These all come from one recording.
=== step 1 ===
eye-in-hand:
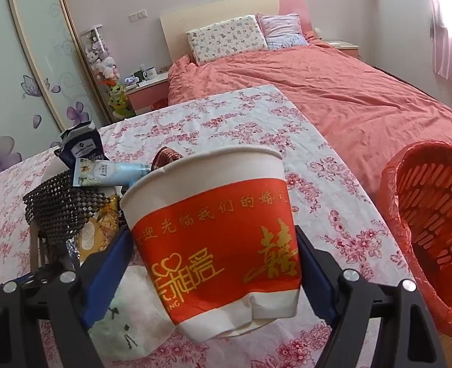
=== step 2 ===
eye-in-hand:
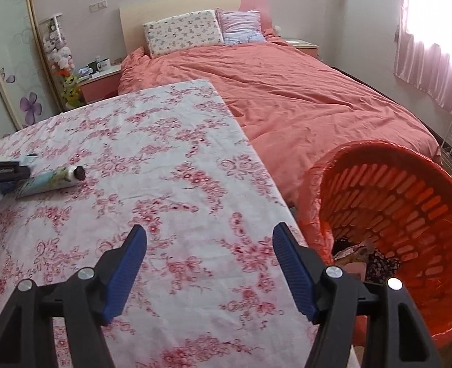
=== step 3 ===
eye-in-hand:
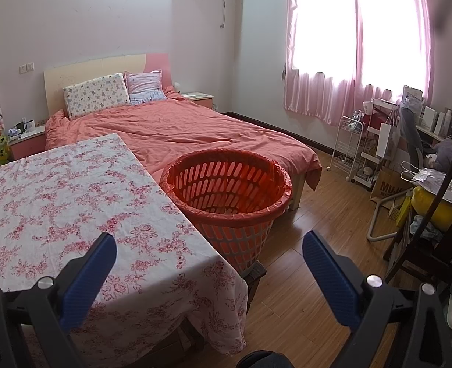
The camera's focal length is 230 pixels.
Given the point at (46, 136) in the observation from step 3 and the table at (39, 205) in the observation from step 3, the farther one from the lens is the point at (46, 136) in the observation from step 3.
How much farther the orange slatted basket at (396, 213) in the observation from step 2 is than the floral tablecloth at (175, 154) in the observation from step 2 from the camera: 53 millimetres.
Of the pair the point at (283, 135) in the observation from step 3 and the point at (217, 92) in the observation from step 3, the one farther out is the point at (217, 92) in the observation from step 3.
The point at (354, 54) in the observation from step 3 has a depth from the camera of 1779 millimetres.
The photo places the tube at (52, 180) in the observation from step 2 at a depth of 203 millimetres.
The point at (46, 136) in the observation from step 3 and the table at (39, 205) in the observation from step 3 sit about 1729 millimetres from each other.
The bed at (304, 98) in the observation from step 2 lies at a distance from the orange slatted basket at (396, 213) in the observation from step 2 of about 784 millimetres.
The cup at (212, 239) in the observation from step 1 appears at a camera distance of 90 millimetres.
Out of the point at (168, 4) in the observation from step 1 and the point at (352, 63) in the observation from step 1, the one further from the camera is the point at (168, 4) in the observation from step 1.
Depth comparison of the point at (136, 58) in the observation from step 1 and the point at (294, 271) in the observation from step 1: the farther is the point at (136, 58) in the observation from step 1.
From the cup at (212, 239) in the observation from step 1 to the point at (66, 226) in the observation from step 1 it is 174 millimetres.
